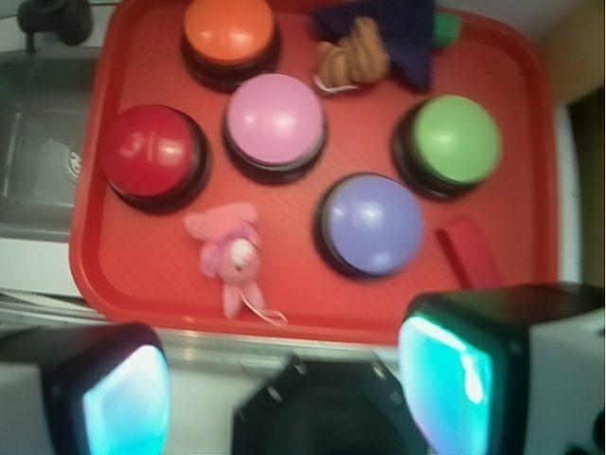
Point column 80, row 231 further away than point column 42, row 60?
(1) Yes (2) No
2
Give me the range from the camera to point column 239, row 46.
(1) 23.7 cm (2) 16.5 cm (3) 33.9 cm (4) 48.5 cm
1
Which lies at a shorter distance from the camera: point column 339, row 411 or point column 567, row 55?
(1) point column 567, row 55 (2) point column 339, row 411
2
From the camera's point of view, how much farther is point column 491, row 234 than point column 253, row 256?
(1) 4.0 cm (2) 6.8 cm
1
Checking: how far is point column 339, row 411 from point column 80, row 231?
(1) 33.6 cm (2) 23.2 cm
2
